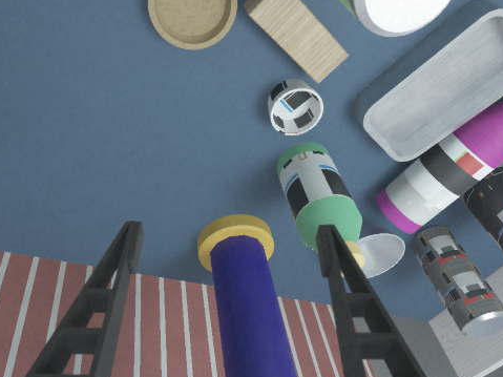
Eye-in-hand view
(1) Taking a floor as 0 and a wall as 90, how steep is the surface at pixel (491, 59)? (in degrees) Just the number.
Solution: 0
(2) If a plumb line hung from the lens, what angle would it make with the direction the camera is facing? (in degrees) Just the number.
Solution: 43
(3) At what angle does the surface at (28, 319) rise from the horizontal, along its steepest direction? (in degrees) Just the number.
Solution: 90
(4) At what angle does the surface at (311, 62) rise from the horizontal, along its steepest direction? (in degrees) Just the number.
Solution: 0
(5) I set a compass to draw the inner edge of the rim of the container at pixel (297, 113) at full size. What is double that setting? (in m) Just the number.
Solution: 0.043
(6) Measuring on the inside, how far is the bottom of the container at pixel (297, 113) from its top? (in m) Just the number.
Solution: 0.020
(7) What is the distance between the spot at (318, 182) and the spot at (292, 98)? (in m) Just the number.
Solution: 0.080
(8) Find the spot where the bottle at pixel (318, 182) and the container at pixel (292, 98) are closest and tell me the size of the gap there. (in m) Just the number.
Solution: 0.028
